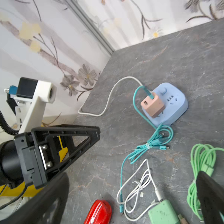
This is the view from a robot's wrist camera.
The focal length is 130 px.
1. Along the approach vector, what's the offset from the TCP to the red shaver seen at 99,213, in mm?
86
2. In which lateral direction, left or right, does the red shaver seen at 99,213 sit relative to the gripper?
left
